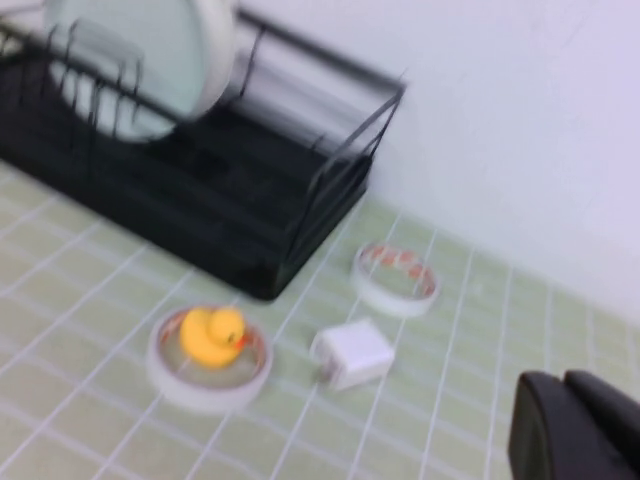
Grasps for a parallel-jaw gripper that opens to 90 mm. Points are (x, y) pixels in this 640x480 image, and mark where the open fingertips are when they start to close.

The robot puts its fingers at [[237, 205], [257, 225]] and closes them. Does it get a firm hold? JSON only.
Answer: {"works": false, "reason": "misses"}

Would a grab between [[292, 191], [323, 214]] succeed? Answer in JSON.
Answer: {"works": true}

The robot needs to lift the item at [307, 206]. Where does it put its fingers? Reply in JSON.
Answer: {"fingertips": [[300, 186], [328, 211]]}

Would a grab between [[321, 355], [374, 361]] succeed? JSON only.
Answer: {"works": false, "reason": "too_narrow"}

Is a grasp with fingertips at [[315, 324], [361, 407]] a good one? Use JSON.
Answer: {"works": true}

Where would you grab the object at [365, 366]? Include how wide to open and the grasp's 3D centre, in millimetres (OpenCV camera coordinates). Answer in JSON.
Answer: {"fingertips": [[295, 352], [398, 363]], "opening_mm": 87, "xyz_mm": [24, 81, 471]}

